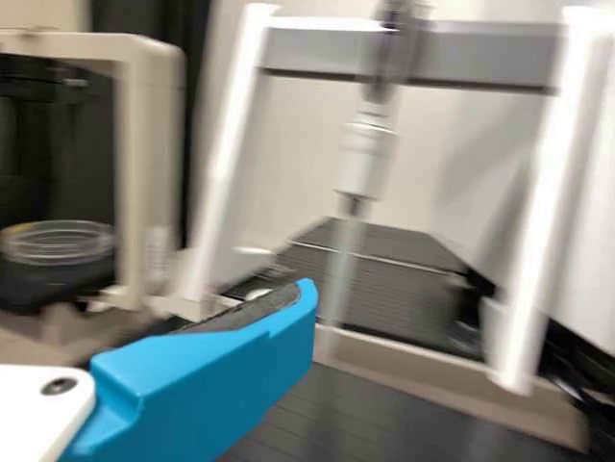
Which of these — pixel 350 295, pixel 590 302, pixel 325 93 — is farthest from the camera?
pixel 325 93

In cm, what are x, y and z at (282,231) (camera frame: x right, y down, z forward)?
(-6.8, 0.3, 122.0)

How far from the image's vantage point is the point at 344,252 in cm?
35.1

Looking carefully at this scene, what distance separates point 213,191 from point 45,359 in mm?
211

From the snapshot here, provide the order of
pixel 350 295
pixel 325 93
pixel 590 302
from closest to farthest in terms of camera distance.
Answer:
pixel 590 302
pixel 350 295
pixel 325 93

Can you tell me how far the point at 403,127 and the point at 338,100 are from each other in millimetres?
180

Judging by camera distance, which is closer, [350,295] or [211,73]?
[350,295]

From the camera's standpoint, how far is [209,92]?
1.23m

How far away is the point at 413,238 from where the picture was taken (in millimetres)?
783

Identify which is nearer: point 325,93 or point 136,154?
point 136,154

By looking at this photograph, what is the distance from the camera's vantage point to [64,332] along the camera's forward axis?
15.35 inches

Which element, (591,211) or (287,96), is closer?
(591,211)

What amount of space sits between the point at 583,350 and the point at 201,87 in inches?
44.69

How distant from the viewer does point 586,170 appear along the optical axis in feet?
0.98

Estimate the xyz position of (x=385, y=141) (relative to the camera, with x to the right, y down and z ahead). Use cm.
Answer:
(6.0, -6.8, 33.3)

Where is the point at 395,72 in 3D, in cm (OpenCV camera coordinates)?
(7.1, -12.6, 34.8)

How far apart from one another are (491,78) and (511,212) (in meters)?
0.11

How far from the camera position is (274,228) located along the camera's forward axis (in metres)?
1.23

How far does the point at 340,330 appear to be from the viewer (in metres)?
0.40

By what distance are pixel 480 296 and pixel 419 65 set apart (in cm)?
27.5

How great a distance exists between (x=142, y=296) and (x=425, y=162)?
819 mm

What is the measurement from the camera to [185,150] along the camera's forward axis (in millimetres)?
1261

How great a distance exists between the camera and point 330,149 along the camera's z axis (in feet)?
3.71
